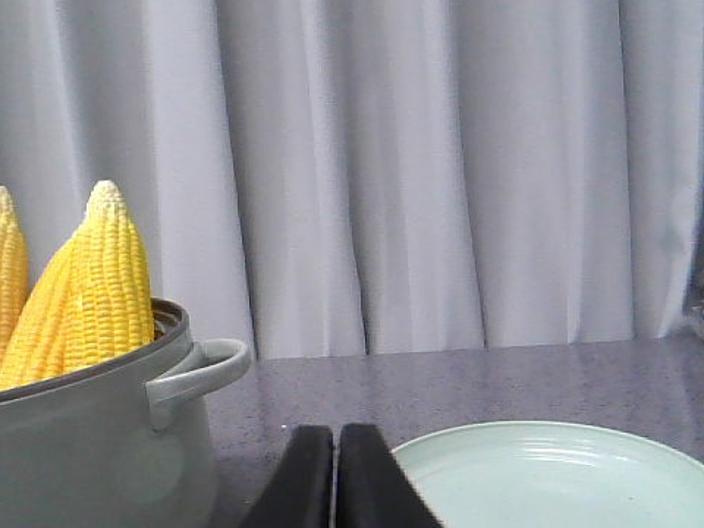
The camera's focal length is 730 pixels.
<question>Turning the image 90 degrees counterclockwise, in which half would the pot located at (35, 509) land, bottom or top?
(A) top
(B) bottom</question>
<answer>B</answer>
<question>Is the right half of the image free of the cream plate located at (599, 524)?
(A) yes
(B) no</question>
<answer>B</answer>
